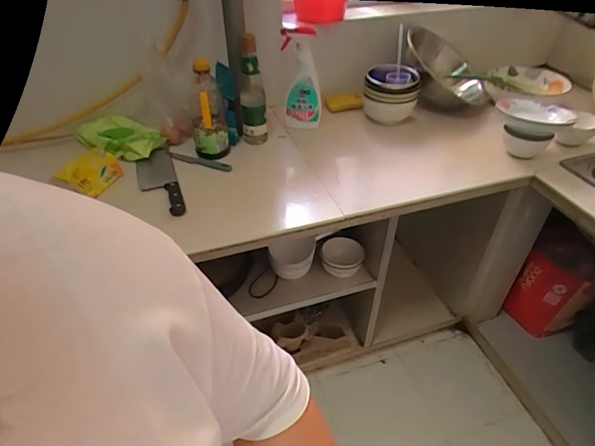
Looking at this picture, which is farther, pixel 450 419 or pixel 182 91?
pixel 450 419

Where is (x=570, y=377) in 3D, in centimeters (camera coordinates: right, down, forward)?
(89.9, 50.8, 133.1)

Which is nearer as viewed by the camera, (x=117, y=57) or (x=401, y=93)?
(x=117, y=57)

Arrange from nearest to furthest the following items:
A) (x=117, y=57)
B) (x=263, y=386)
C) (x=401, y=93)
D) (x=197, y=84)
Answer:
(x=263, y=386)
(x=197, y=84)
(x=117, y=57)
(x=401, y=93)

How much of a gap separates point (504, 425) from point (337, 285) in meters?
0.740

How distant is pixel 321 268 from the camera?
1142 millimetres

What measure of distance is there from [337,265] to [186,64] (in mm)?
639

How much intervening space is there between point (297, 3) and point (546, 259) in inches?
41.29

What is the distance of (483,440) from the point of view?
125.9cm

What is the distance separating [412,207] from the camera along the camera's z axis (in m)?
0.912

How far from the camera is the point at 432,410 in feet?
4.382

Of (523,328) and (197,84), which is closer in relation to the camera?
(197,84)

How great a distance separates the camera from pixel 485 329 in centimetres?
143.9

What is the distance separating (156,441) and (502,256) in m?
1.348

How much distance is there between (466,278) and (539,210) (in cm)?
39.5

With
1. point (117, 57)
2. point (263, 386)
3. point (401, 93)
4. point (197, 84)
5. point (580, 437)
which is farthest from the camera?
point (580, 437)

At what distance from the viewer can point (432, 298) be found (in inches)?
59.97

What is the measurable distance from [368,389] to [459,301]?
45.7cm

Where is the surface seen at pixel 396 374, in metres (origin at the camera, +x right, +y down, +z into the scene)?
(0.352, 0.537, 1.436)

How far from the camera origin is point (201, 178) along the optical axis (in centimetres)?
114.6

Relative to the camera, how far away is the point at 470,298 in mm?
1440

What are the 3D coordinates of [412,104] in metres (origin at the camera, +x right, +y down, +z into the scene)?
(0.329, -0.340, 1.156)

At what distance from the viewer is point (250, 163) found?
1.084m
